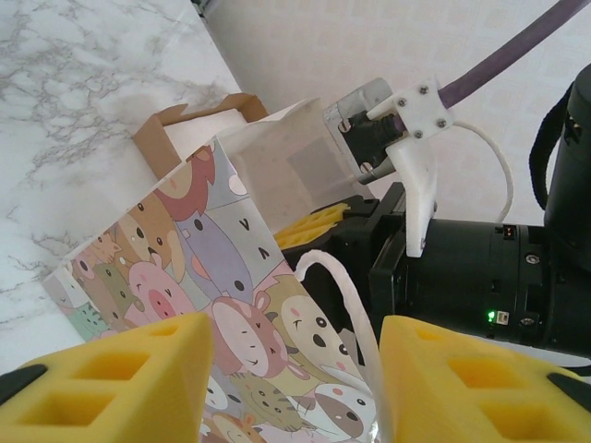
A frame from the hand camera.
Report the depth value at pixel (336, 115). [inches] Roughly 6.1 inches.
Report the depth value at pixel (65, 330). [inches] Somewhere near 12.4 inches.
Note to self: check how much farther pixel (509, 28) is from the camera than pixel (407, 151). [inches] By about 13.3 inches.
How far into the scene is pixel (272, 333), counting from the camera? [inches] Maybe 6.9 inches.
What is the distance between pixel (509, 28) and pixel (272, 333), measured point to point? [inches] Somewhere around 21.1 inches.
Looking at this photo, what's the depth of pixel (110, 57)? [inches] I'd estimate 18.2 inches.
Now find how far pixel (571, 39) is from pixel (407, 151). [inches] About 19.0 inches.
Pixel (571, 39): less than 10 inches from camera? No.
